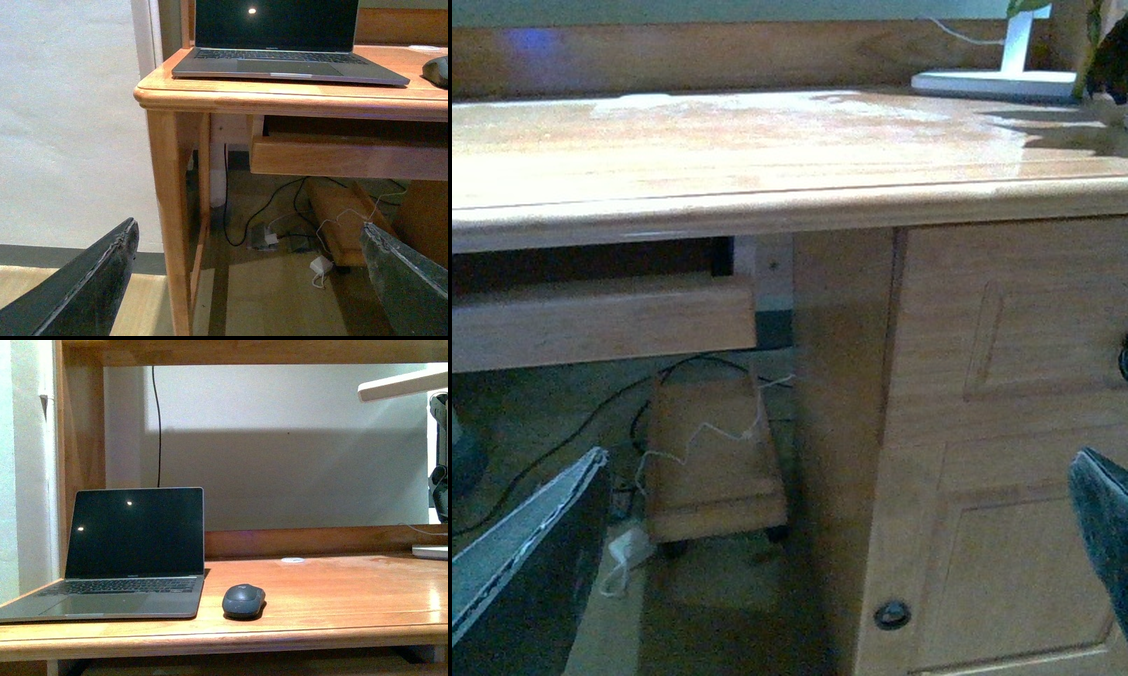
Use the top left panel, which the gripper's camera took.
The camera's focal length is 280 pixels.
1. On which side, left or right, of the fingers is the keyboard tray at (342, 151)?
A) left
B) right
B) right
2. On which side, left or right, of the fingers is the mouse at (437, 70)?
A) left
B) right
B) right
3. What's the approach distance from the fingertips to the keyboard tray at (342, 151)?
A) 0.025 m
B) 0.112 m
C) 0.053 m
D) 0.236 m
D) 0.236 m
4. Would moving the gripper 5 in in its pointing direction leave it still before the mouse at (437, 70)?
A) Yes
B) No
A) Yes
